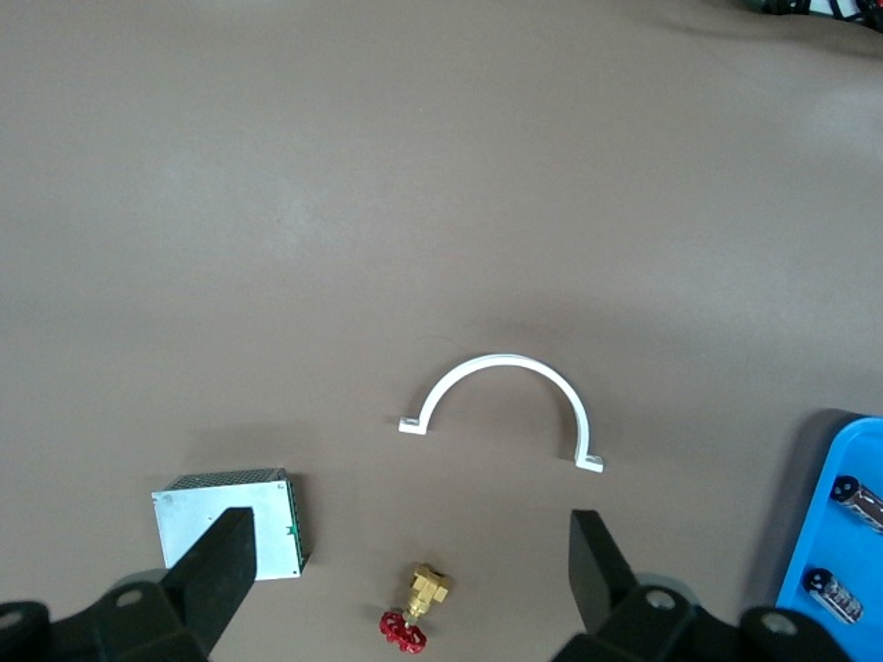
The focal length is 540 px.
- The grey metal box at column 192, row 522: still ahead of the fingertips after they advance 50 centimetres in the direction they face? Write 1 for yes and 0 for no.
- 0
- Say whether the white curved clip at column 505, row 362 is less than 75 centimetres from the pincer tips. Write 1 for yes and 0 for no.
- 1
- Sideways move to line up with the grey metal box at column 192, row 522, please. Roughly is fine. Don't use digits.
- twenty-three centimetres to the left
- how far should the hand go to the side and up or down to be in front of the red handle at column 402, row 633
Roughly is fine. Don't use digits.
- three centimetres to the left; twenty-six centimetres down
- How far is the red handle at column 402, row 633 from where the picture was taken? Roughly is fine. Don't use digits.
- fifty-two centimetres
